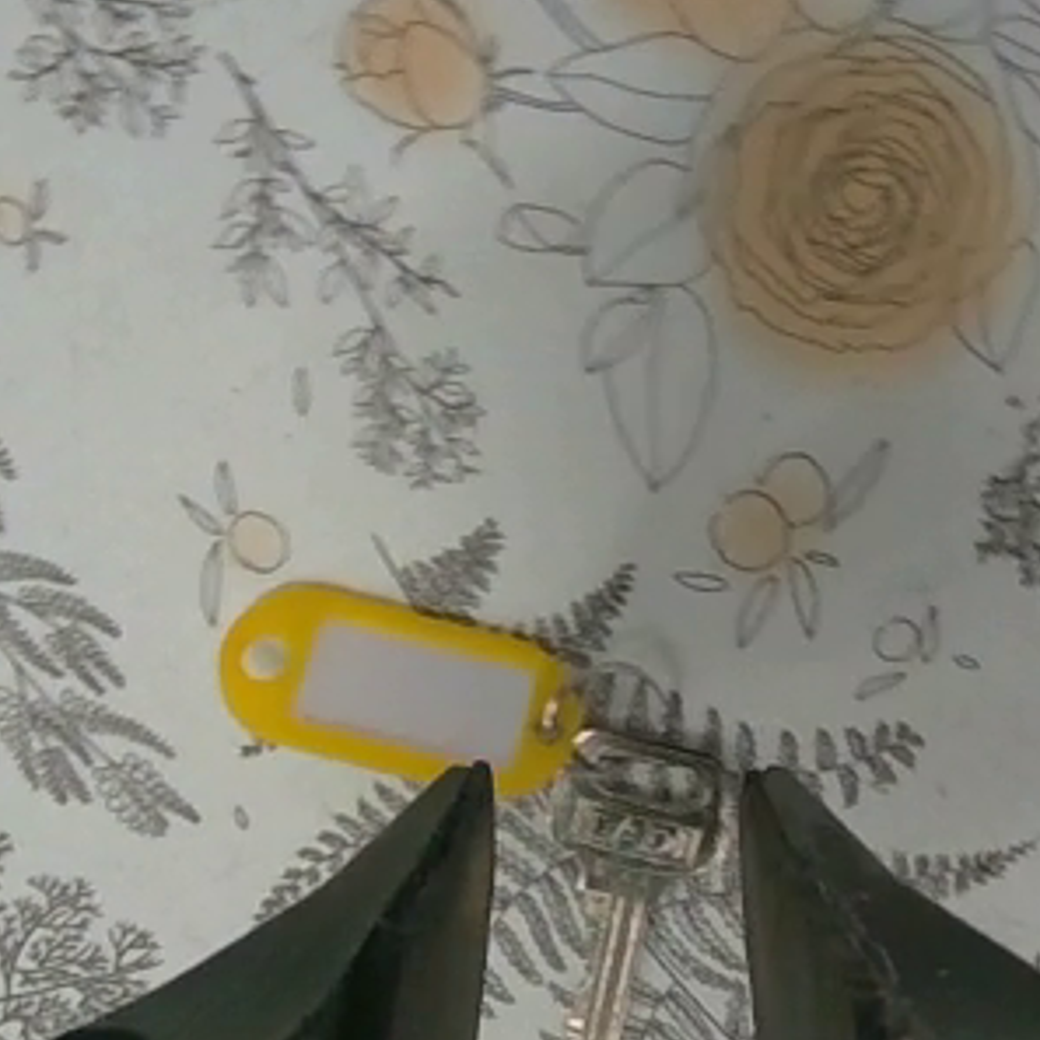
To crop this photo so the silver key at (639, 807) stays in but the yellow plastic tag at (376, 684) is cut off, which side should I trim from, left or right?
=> Left.
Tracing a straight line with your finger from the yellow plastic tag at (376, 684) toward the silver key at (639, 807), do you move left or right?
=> Right.
